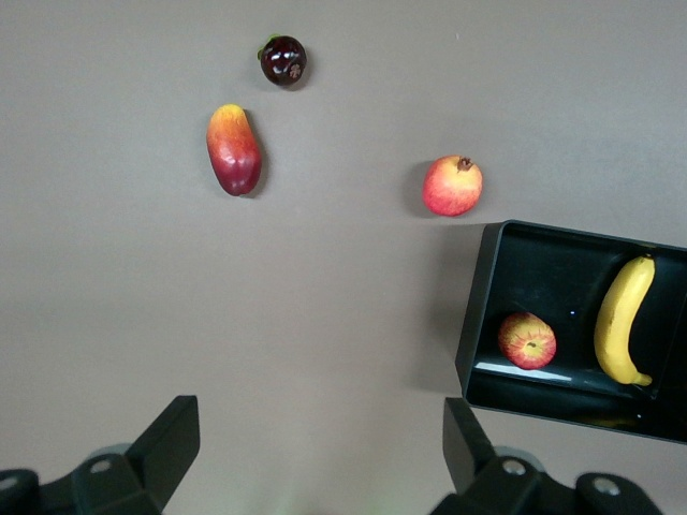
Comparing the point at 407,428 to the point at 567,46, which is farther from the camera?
the point at 407,428

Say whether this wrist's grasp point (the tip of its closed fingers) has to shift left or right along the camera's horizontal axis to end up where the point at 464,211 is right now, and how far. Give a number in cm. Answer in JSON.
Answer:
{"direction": "right", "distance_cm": 16.3}

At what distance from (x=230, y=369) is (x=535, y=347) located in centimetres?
44.7

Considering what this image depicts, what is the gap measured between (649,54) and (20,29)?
86.4 cm

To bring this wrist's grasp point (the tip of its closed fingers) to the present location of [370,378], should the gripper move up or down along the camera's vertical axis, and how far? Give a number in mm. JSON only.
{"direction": "down", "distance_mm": 116}

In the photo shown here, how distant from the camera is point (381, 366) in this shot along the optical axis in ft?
2.085

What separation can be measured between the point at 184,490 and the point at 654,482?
29.63 inches

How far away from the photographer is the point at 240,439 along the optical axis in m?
0.668

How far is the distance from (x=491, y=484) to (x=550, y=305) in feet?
1.873

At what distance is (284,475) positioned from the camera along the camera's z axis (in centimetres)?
67.4

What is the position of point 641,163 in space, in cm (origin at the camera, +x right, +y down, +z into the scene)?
(40.6, -13.6, 56.8)

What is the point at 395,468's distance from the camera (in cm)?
66.0

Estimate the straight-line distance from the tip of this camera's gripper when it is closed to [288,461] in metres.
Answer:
0.575

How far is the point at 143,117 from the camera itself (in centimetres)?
59.8

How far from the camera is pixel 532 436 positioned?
64.2 centimetres

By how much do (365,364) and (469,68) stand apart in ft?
1.471

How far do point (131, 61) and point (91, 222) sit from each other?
243 millimetres

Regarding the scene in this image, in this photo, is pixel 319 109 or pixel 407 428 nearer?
pixel 319 109

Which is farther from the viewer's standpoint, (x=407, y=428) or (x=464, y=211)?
(x=407, y=428)

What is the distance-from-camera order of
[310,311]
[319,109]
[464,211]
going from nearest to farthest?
[464,211] < [319,109] < [310,311]

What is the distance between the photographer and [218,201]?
613 mm

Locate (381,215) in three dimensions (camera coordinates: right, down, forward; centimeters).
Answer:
(5.0, -6.8, 60.1)

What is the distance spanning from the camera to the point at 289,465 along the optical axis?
670mm

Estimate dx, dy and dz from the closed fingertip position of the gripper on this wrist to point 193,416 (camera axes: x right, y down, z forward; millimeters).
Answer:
(-44, -8, -18)

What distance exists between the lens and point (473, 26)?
1.815 ft

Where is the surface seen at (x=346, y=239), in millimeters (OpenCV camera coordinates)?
(-1, -33, 609)

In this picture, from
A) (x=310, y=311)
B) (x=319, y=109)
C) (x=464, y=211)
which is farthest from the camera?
(x=310, y=311)
